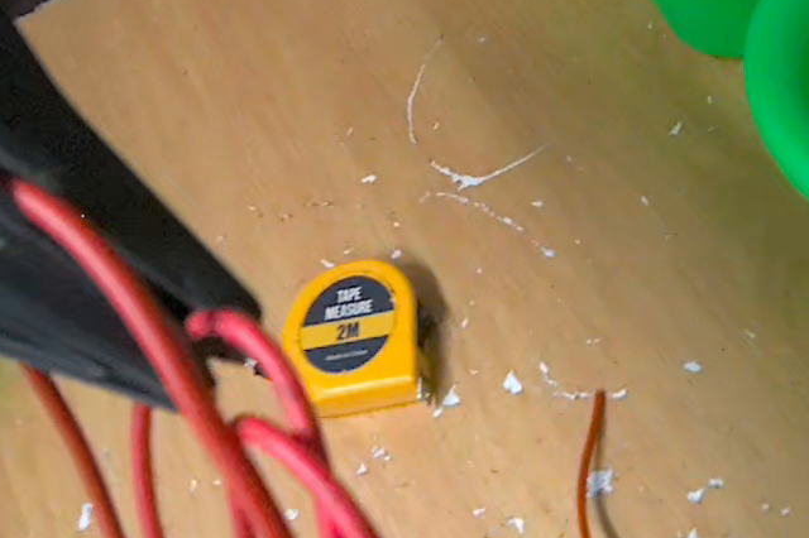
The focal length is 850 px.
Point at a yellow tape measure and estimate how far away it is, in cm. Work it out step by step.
Position in the image: (354, 341)
Opposite edges: (339, 267), (367, 410)
Size in pixels = sqrt((367 - 339)^2 + (410 - 267)^2) = 146 px
True size ≈ 5.8 cm
Depth = focal length * true size / size in pixels = 850 * 5.8 / 146 = 33.8 cm
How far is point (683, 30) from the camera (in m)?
0.392
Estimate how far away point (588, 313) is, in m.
0.345
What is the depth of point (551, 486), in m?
0.309
